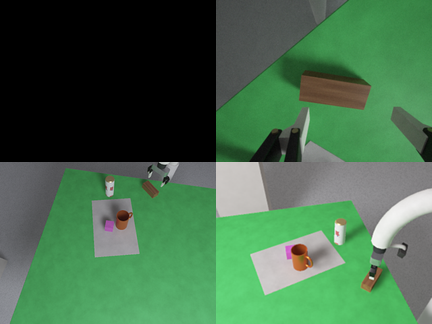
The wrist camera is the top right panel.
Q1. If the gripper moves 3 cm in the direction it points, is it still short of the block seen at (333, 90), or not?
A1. yep

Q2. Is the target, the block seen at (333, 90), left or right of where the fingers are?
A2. Compared with the jaws, the block seen at (333, 90) is off to the left.

